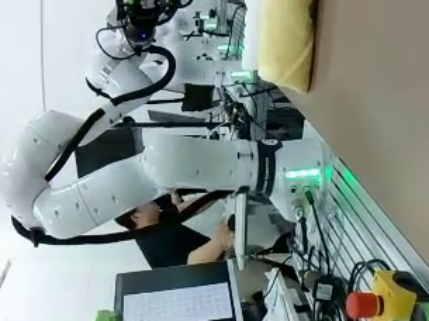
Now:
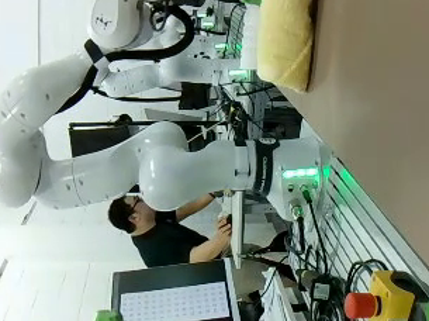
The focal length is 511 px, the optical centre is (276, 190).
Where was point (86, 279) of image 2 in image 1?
[89, 281]
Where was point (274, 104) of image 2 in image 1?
[277, 105]
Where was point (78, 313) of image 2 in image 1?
[81, 314]
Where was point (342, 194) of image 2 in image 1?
[344, 195]
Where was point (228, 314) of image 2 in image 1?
[231, 315]
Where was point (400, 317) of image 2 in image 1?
[402, 317]
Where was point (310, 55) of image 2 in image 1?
[311, 56]
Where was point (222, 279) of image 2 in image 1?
[225, 280]
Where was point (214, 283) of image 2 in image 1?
[217, 284]
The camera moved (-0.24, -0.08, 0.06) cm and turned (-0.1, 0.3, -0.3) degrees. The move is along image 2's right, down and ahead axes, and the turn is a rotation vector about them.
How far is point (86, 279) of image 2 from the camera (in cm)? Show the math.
Match in image 1: (89, 281)
Lens distortion: too large to triangulate
Estimated depth ~ 453.5 cm
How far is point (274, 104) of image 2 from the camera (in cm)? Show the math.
Match in image 1: (277, 105)
Lens distortion: small
Without the rotation = (277, 105) rotated by (0.1, -0.3, 0.3) degrees = (275, 104)
Parallax in x = 275 - 274 = 1 px, too small to triangulate
Estimated depth ~ 215.2 cm
